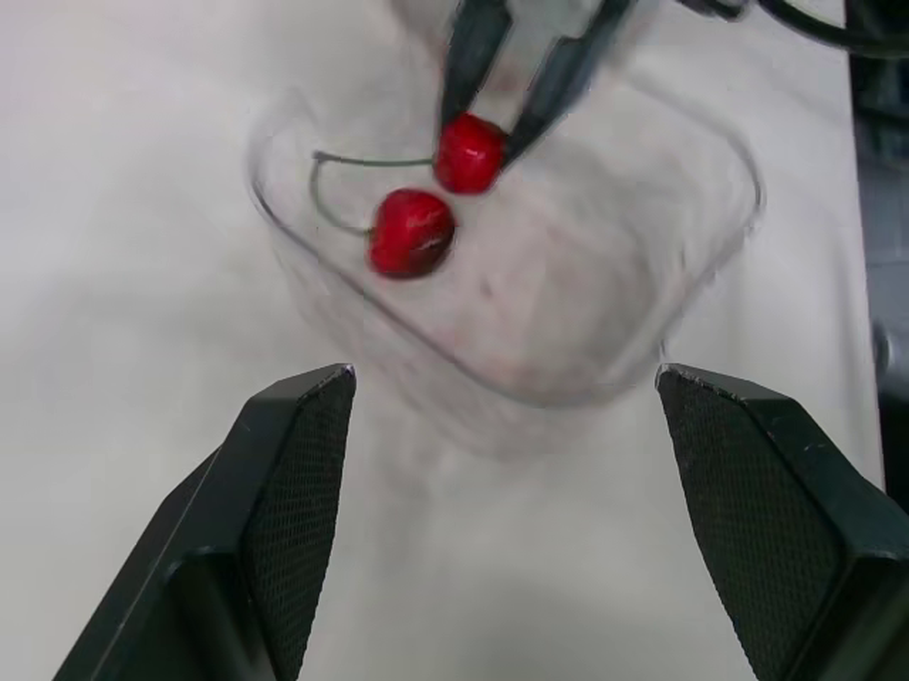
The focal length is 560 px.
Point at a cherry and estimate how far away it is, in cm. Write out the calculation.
Location: (472, 145)
Opposite edges: (460, 193), (479, 118)
Size in the image = sqrt((479 - 460)^2 + (193 - 118)^2) = 77 px
Actual size: about 2.6 cm
Distance = focal length * actual size / size in the image = 560 * 2.6 / 77 = 18.9 cm
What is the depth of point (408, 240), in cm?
22.7
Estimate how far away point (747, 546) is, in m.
0.072
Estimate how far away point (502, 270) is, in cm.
26.6
